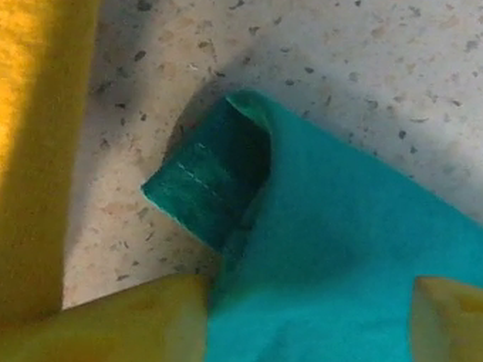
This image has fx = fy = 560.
sideways move needed to align with the curled hem at pixel (206, 175)? No need to be exact.
Answer: 1 inch to the left
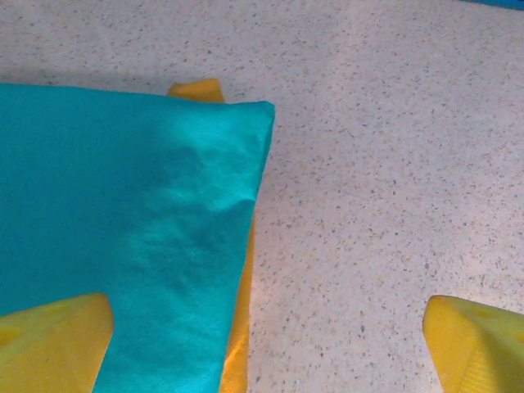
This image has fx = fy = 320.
sideways move needed to align with the teal-green t-shirt at pixel (124, 213)? No need to be exact.
Answer: 3 inches to the left
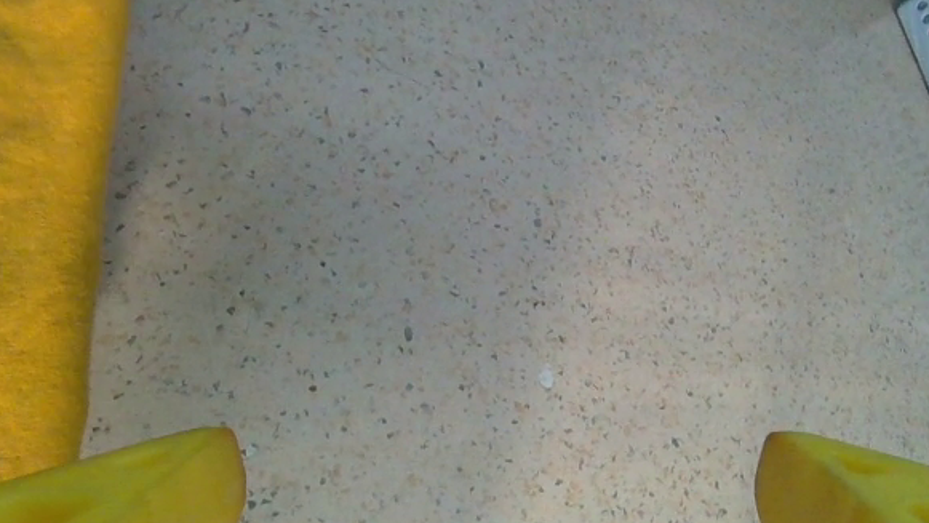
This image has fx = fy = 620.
sideways move needed to align with the yellow t-shirt at pixel (42, 173)? No need to be exact.
Answer: 4 inches to the left
